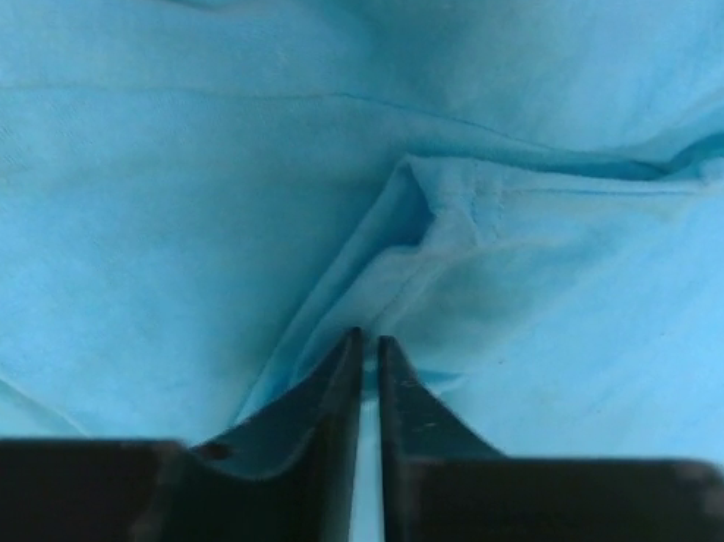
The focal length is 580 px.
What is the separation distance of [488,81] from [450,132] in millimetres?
13

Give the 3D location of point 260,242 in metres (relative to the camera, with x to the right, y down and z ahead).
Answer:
(-0.022, -0.006, 0.129)

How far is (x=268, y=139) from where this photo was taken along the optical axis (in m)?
0.11

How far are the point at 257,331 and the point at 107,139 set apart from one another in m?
0.06

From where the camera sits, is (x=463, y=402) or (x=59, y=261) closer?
(x=59, y=261)

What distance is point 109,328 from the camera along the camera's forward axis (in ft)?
0.44

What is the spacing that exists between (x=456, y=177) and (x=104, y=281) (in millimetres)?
78

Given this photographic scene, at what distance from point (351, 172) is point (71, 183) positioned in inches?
2.12

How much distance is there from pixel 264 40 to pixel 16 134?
4.6 cm

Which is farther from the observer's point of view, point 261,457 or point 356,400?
point 356,400

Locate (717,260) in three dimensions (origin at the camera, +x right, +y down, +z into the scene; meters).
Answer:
(0.109, -0.003, 0.170)

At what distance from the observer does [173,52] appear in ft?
0.32

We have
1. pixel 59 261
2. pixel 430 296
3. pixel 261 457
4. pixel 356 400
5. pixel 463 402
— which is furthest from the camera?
pixel 463 402

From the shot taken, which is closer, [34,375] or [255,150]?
[255,150]

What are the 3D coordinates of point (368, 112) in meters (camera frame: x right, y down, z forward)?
(0.001, -0.032, 0.116)

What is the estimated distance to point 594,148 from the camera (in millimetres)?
129

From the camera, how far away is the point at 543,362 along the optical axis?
17.8 centimetres

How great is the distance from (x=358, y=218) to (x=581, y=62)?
0.06 m

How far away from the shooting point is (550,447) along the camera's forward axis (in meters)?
0.21

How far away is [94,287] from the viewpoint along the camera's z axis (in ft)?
0.41

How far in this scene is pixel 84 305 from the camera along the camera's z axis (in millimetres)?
128

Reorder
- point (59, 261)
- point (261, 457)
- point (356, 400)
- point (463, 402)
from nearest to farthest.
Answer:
point (261, 457) < point (356, 400) < point (59, 261) < point (463, 402)

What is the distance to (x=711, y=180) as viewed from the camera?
12.9 centimetres
